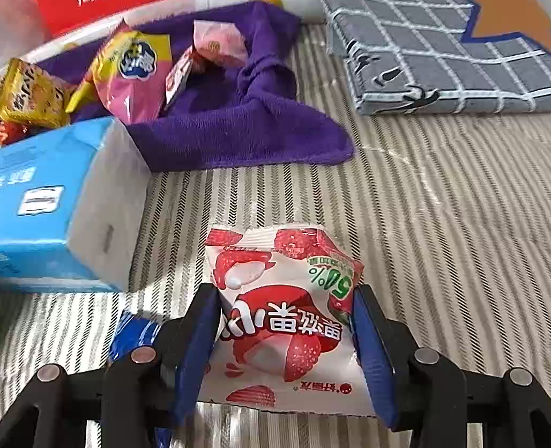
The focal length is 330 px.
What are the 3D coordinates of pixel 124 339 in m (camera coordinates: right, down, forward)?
(-0.068, 0.052, 0.130)

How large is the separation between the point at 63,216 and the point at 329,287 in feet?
0.365

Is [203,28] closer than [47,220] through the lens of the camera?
No

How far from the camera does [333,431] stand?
11.5 cm

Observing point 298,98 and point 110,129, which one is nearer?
point 110,129

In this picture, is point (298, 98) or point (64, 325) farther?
point (298, 98)

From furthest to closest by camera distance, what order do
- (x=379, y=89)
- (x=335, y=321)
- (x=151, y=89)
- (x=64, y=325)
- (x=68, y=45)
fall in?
(x=68, y=45), (x=151, y=89), (x=379, y=89), (x=64, y=325), (x=335, y=321)

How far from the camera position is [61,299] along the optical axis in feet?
0.527

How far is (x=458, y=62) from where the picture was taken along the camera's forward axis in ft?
0.667

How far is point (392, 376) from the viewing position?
72 millimetres

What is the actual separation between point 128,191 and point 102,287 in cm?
5.6

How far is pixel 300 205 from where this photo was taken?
0.179 meters

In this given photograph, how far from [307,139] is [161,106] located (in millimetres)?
120

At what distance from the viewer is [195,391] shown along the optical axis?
80mm

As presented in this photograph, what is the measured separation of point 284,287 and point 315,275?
0.011 metres

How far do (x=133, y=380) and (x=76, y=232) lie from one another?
8.1 centimetres

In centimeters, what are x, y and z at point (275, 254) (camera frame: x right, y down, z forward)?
(0.0, 1.1, 11.5)

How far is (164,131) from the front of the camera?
0.178 m

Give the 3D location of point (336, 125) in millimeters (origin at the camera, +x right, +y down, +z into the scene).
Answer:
(37, -60, 194)

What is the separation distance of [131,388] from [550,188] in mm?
249

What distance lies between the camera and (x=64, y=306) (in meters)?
0.158

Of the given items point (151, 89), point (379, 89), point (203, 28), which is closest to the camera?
point (379, 89)

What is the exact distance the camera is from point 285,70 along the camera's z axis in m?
0.204
